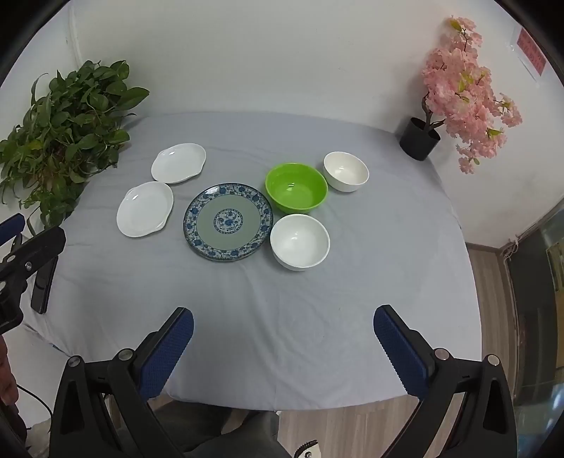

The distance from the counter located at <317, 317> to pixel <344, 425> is 0.940 meters.
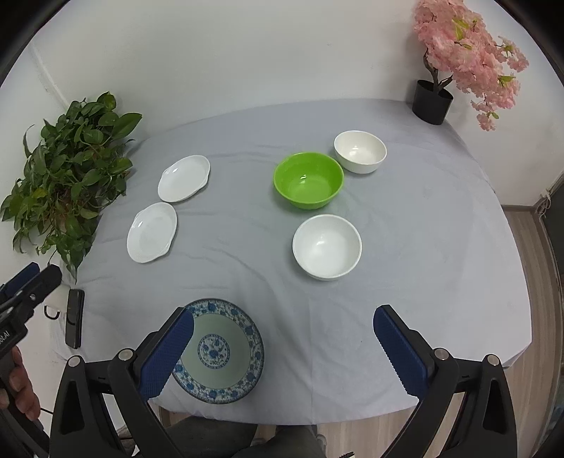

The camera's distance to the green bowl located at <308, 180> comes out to 0.418 meters.
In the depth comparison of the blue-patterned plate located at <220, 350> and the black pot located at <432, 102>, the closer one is the blue-patterned plate.
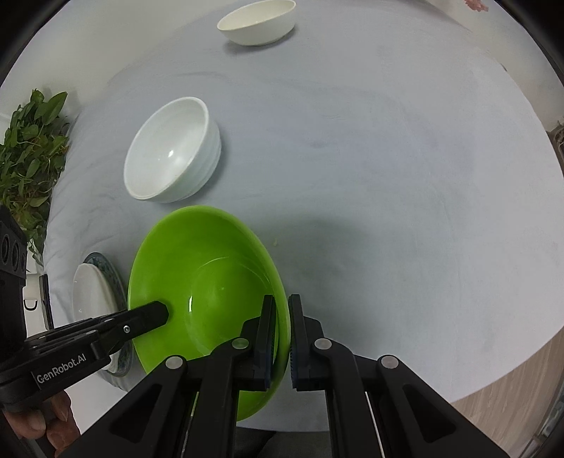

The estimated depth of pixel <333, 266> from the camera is 0.161 meters.
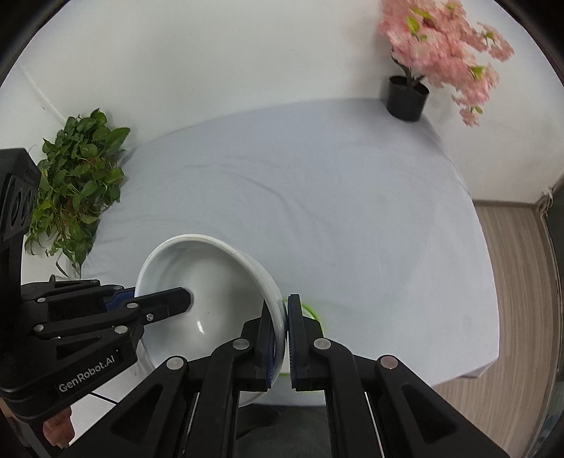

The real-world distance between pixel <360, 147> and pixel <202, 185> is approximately 0.496 meters.
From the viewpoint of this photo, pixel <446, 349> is 0.336 meters away.
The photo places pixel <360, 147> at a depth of 0.590 meters.
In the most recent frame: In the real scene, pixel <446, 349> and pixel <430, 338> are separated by 0.052 meters, point to point.
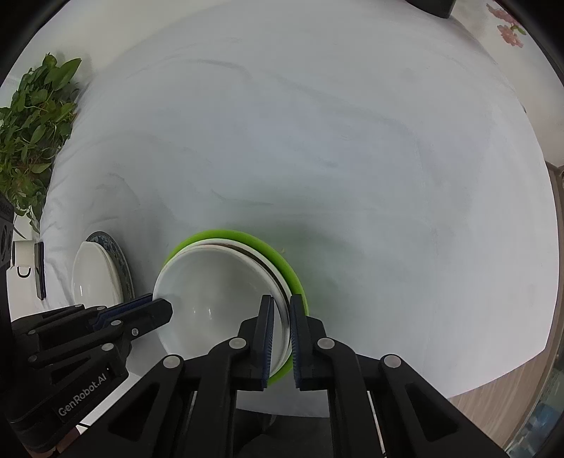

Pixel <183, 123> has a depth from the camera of 0.259 meters.
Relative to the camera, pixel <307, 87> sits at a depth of 0.224 meters.
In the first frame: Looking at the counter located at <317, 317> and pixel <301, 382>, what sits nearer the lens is pixel <301, 382>.
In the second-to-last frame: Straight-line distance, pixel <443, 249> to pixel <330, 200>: 0.313 meters.
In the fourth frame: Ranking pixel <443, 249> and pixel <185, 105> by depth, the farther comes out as pixel <185, 105>.
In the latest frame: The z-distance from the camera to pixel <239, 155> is 0.237 meters.
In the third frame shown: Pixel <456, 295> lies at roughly 0.135 meters from the camera.
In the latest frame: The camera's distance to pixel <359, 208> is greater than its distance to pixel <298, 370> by 0.137 meters.
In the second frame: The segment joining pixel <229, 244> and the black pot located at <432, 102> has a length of 0.701 meters.
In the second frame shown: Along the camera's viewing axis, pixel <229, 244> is 0.377 meters out.
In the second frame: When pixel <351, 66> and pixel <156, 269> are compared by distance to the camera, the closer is pixel <156, 269>.
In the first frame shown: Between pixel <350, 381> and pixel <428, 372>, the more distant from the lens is pixel <350, 381>.
